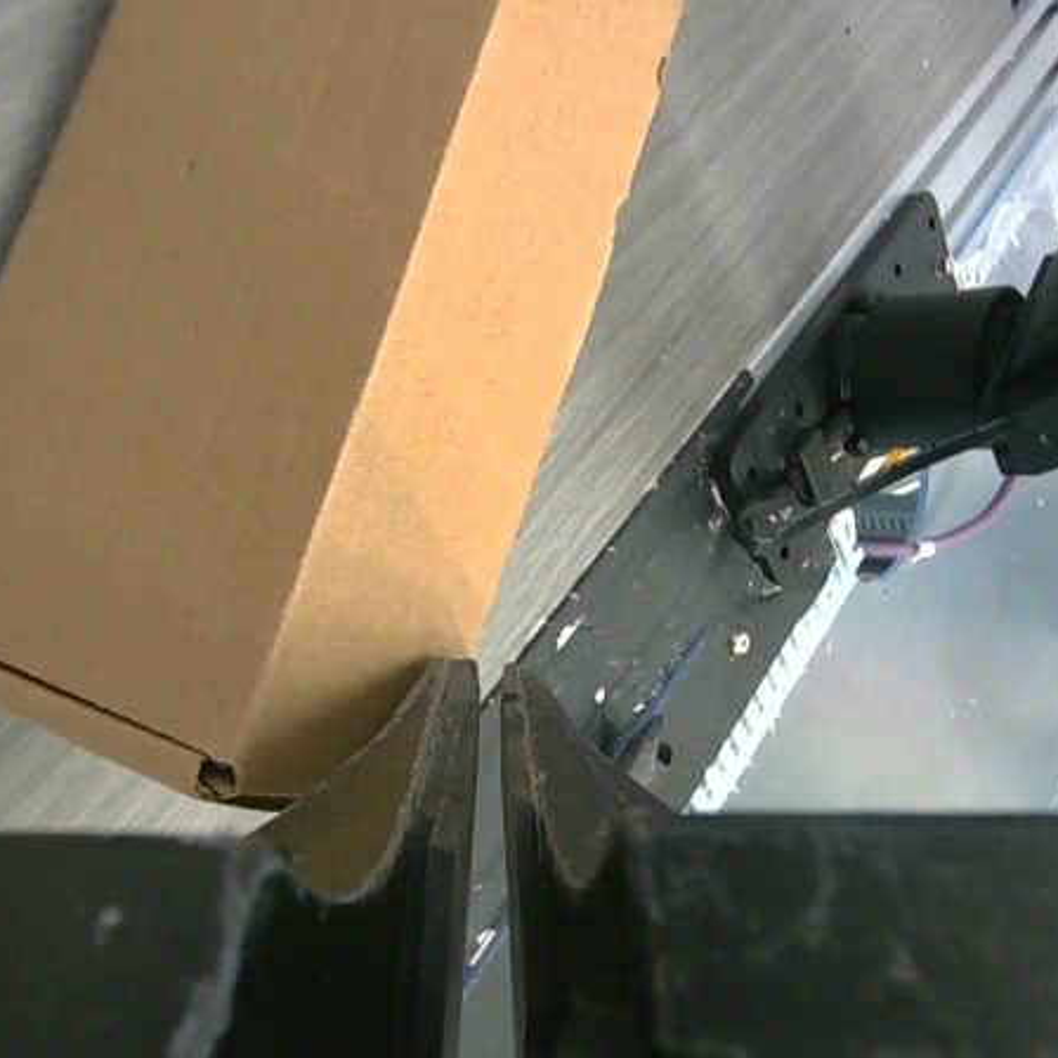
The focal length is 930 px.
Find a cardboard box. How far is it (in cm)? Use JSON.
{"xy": [225, 478], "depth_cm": 13.2}
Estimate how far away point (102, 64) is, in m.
0.172
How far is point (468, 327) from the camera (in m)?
0.145
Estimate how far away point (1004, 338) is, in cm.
33.6
